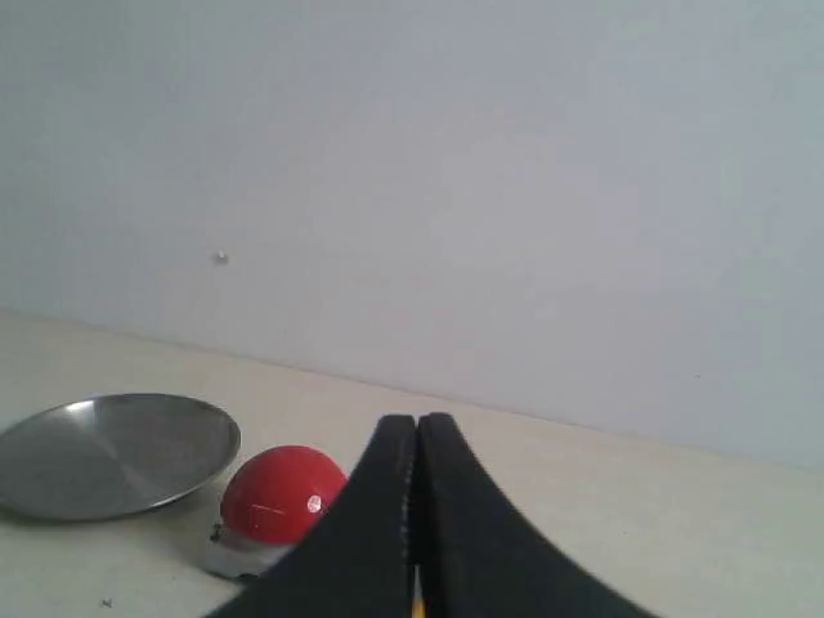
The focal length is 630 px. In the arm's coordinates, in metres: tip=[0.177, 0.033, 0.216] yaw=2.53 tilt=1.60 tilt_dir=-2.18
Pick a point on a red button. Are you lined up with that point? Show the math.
Red button: at (277, 497)
Spot straight below the gripper: below the picture
Gap right in the picture ≈ -0.074 m
Gap up in the picture ≈ 0.256 m
Picture right, in the arm's axes = (cos(yaw), sin(yaw)) = (cos(2.53), sin(2.53)) = (-0.819, 0.574)
Picture up, in the arm's axes = (-sin(yaw), cos(yaw)) = (-0.574, -0.819)
Move = gap right × picture right + gap up × picture up = -0.074 × (-0.819, 0.574) + 0.256 × (-0.574, -0.819) = (-0.086, -0.252) m
New position = tip + move = (0.177, 0.033) + (-0.086, -0.252) = (0.091, -0.219) m
Distance to move = √((-0.086)² + (-0.252)²) = 0.266 m
Lined up (within 0.02 m)? 0.266 ≥ 0.02, so no
